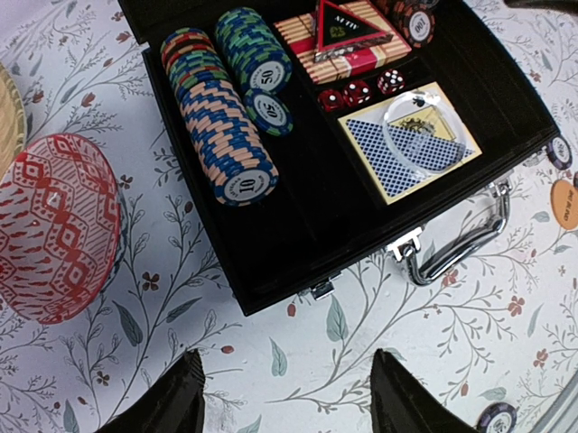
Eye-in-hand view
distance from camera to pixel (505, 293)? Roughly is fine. ~194mm
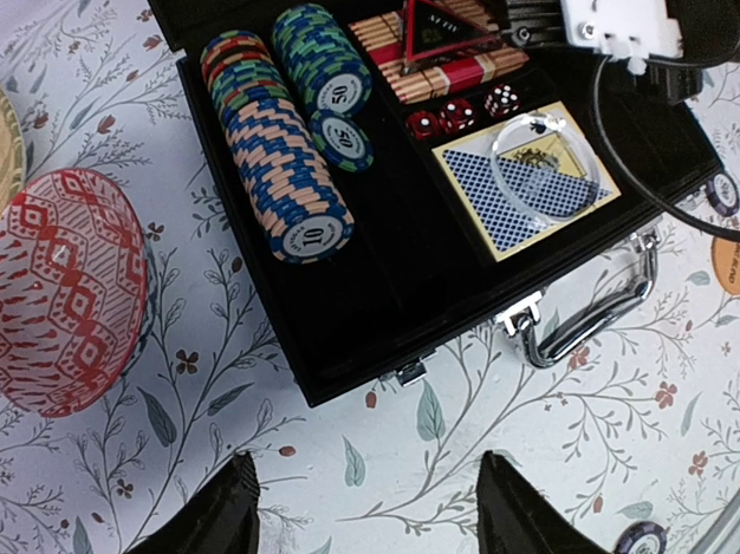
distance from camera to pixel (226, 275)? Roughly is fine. ~201mm
